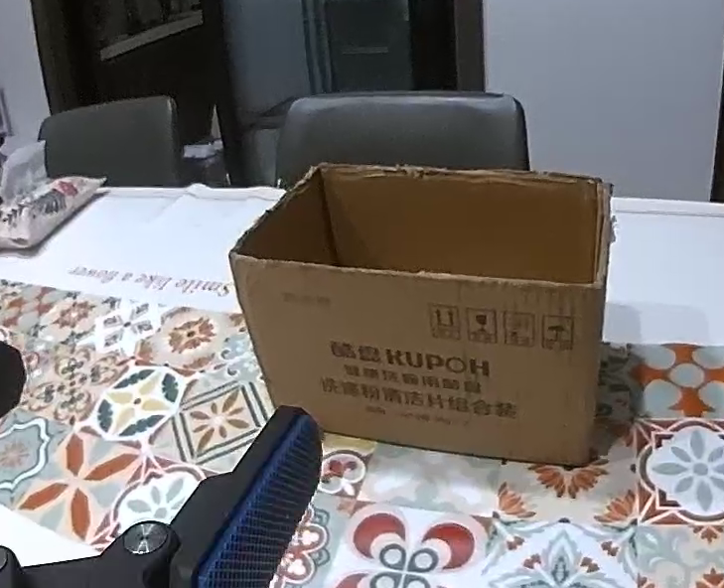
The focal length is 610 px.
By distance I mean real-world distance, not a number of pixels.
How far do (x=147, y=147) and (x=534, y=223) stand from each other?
0.82 m

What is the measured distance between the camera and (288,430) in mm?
117

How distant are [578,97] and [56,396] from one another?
1289mm

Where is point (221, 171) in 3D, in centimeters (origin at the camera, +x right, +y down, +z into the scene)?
(-61.7, -50.5, 255.9)

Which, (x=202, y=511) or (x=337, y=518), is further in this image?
(x=337, y=518)

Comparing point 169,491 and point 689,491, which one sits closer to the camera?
point 689,491

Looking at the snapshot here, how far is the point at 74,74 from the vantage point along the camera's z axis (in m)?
1.96

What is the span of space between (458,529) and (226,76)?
168.8 centimetres

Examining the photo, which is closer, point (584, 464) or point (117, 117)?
point (584, 464)

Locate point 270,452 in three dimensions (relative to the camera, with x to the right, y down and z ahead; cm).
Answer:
(-1.8, 2.9, 11.0)

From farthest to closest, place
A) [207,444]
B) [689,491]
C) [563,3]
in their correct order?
[563,3]
[207,444]
[689,491]

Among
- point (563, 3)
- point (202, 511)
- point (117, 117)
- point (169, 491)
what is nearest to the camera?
point (202, 511)

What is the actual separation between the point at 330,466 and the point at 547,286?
212 mm

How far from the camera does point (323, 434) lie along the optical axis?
45.3 centimetres

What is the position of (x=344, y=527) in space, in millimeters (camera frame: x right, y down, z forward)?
(-18, 150, 377)

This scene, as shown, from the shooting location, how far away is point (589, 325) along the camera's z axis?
311 mm

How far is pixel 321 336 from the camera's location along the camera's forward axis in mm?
389

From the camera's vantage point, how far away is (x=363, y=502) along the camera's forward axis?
0.39m

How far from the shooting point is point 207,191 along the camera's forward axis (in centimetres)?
90.0

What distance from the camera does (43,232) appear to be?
0.84m

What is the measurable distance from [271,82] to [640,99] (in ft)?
3.46

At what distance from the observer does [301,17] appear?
1601mm

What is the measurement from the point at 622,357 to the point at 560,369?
0.16 m
